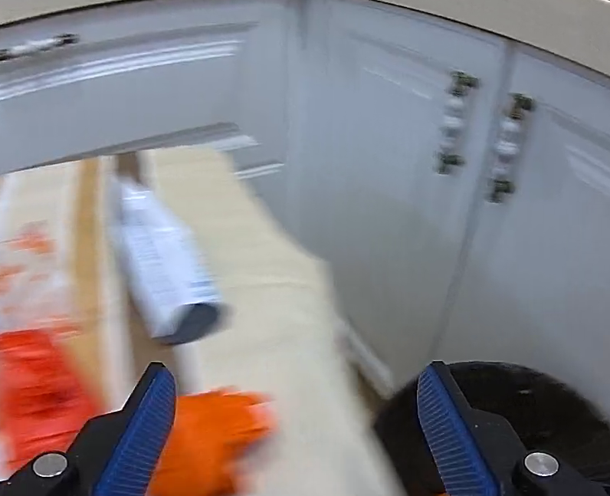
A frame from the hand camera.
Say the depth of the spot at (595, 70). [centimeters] 31.4 centimeters.
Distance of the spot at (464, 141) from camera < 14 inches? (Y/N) N.
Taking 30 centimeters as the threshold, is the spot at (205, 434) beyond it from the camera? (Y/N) N.
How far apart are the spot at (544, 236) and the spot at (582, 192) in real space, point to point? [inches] 2.7 inches.
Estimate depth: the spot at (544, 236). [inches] 17.0 inches.
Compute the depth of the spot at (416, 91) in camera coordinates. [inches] 21.1 inches.
